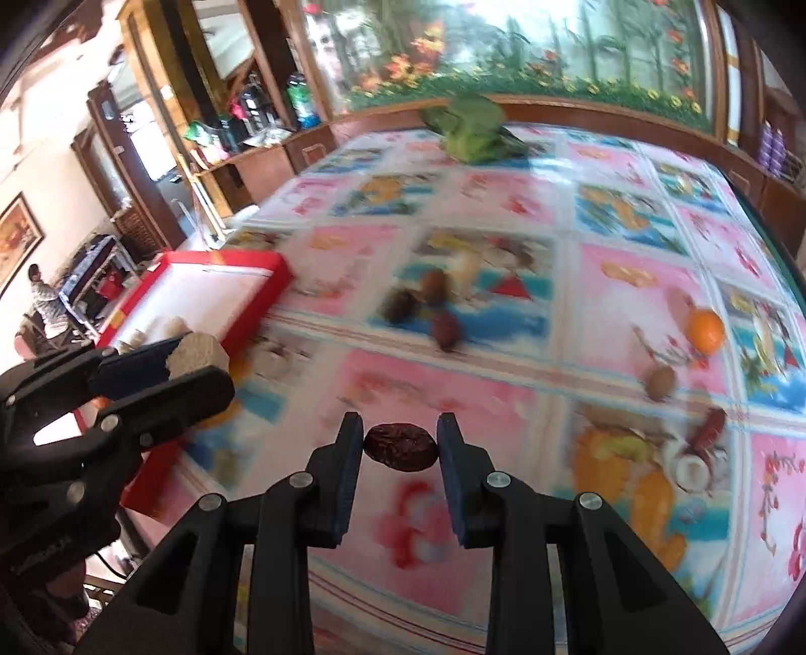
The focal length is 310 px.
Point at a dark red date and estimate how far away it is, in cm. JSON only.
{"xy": [402, 447], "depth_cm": 11.3}
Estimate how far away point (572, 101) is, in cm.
75.9
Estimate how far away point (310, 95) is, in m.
1.070
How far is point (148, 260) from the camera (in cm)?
290.3
